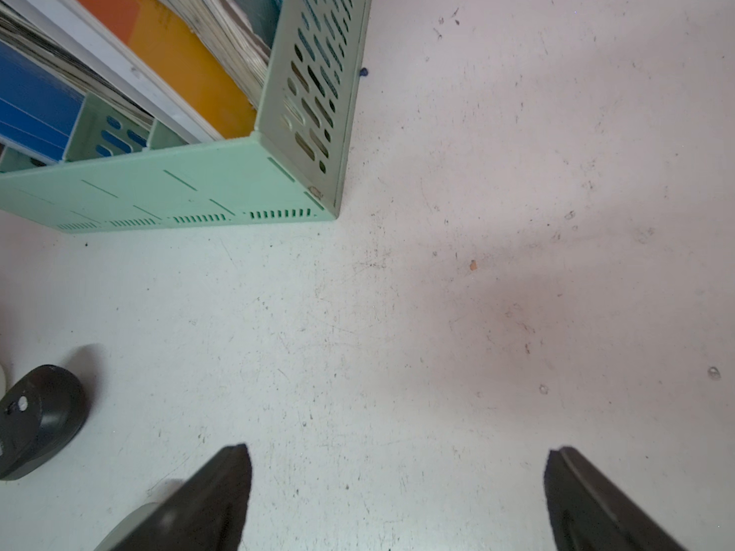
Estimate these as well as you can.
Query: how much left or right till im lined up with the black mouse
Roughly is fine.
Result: 28 cm left
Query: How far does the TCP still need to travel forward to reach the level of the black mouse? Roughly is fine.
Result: 12 cm
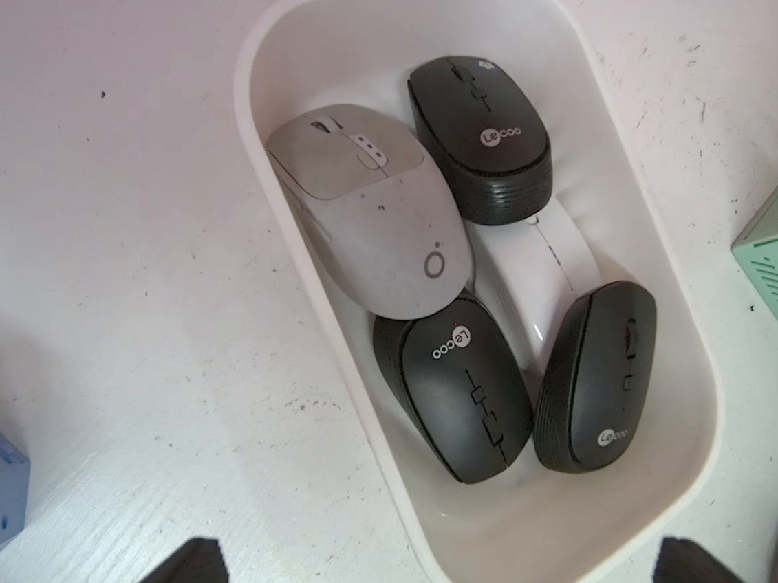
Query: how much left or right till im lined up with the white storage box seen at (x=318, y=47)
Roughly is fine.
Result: 5 cm left
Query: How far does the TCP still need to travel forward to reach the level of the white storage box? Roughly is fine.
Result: 17 cm
